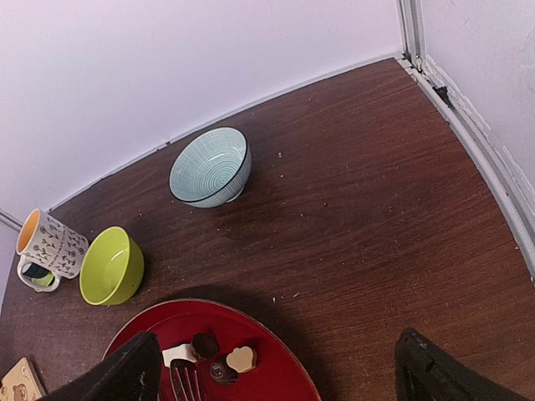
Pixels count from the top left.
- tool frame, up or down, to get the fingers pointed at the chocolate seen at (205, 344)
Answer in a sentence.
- For pointing at the chocolate seen at (205, 344), the required vertical shift in the end effector's frame is down.
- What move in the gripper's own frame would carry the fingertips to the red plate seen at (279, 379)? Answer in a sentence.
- Relative to the gripper's fingertips, the red plate is positioned 0.5 cm right, 15.1 cm down and 7.4 cm forward.
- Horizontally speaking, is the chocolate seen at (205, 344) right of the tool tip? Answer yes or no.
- No.
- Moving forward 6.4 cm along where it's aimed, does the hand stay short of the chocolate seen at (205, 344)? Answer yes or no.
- Yes.
